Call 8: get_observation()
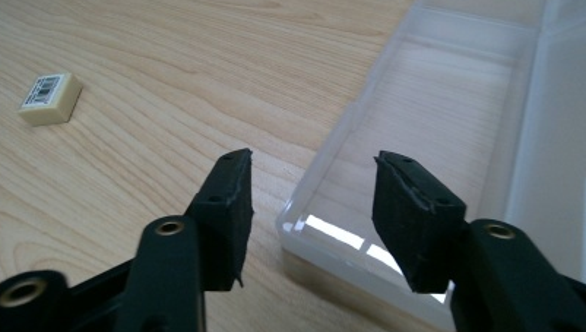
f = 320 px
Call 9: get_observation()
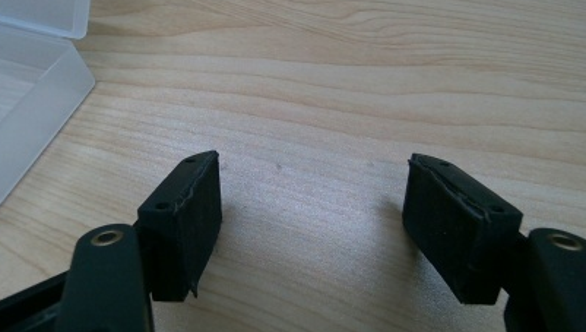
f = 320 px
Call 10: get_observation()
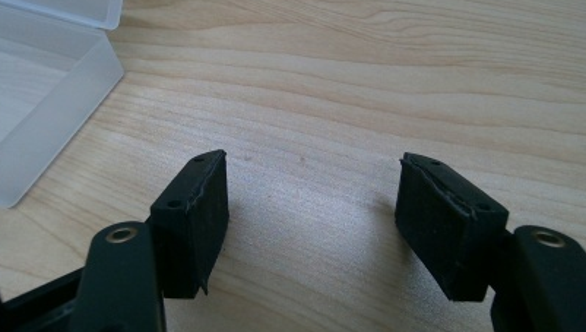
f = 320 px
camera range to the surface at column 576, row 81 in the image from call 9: 13.8 centimeters
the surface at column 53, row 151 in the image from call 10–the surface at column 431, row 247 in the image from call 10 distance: 12.8 centimeters
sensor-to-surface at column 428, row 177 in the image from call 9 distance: 7.9 centimeters
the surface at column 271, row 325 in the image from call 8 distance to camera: 11.5 centimeters
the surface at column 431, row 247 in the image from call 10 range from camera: 7.7 centimeters
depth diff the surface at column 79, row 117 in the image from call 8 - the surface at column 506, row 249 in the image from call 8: 12.3 centimeters
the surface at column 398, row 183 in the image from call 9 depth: 11.3 centimeters
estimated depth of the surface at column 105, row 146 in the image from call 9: 11.7 centimeters
